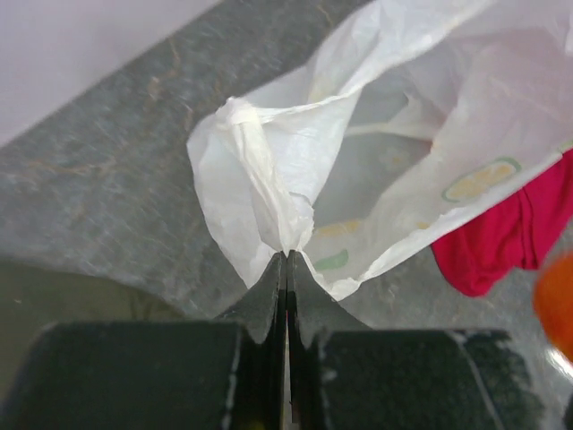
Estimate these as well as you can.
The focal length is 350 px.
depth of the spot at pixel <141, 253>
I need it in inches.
15.5 in

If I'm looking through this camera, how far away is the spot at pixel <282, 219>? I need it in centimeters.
13.9 cm

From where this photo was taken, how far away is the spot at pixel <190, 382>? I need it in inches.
1.2 in

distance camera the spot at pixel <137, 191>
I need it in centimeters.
41.4 cm

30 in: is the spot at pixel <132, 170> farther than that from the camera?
no

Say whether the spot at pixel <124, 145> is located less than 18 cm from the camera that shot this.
no

